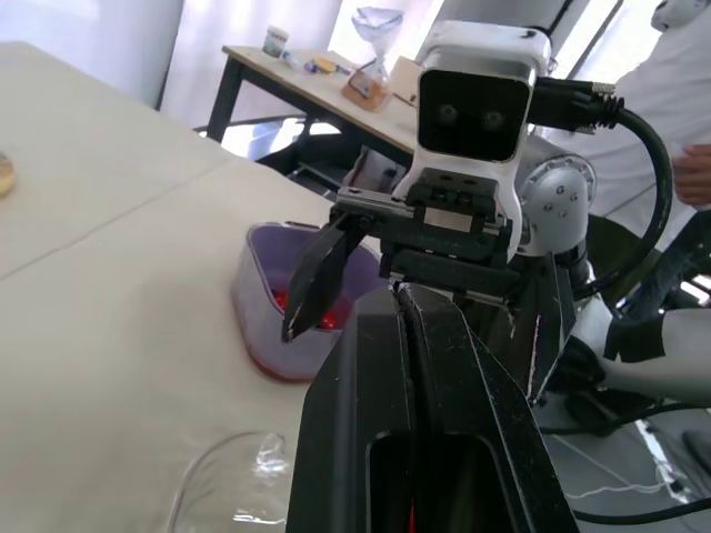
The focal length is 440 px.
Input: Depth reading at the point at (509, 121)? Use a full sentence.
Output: The z-distance from the camera to the point at (509, 121) is 15.8 cm.
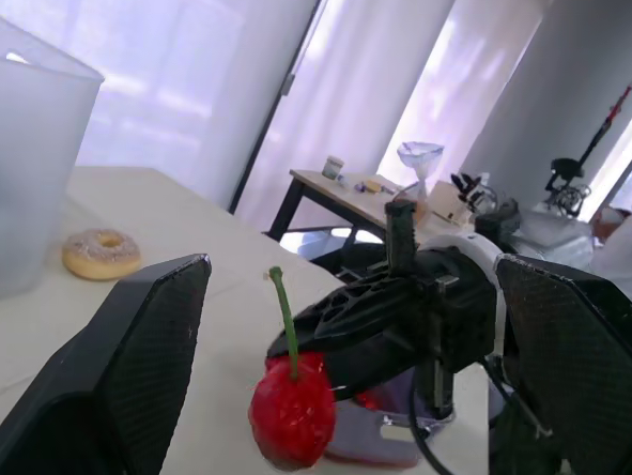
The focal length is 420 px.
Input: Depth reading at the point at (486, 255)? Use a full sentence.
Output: The z-distance from the camera to the point at (486, 255) is 20.9 cm.
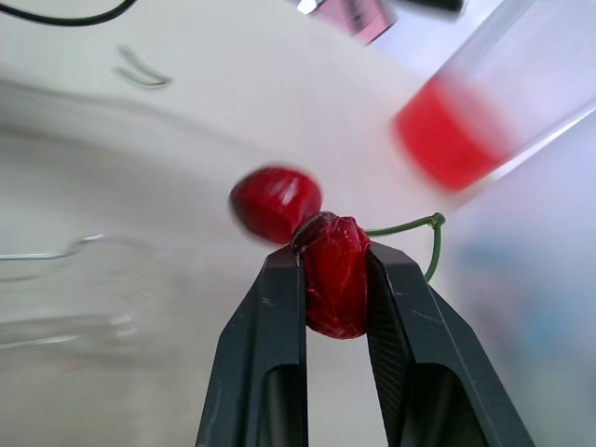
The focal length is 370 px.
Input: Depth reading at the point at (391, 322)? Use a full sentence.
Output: The z-distance from the camera to the point at (391, 322) is 6.6 cm.
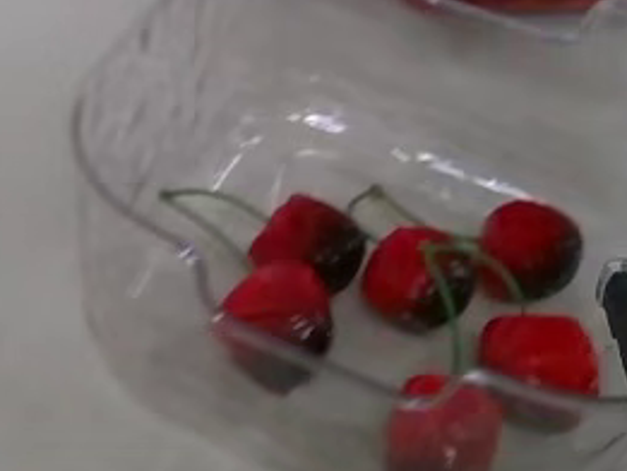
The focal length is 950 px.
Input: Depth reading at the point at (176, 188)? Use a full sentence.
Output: The z-distance from the camera to the point at (176, 188) is 29.5 cm.
